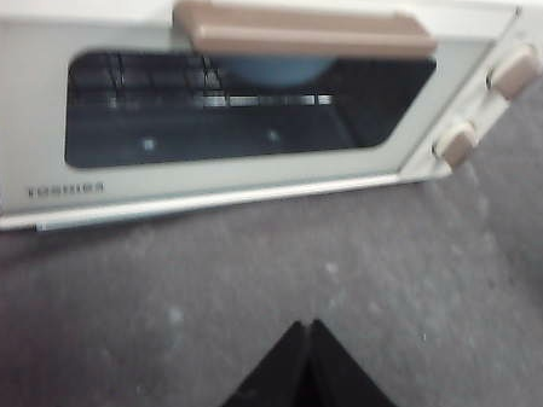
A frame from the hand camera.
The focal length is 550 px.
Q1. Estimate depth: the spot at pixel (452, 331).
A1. about 42.0 cm

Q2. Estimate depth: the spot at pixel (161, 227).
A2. about 40.1 cm

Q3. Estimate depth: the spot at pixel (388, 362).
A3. about 38.6 cm

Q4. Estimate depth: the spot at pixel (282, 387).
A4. about 9.0 cm

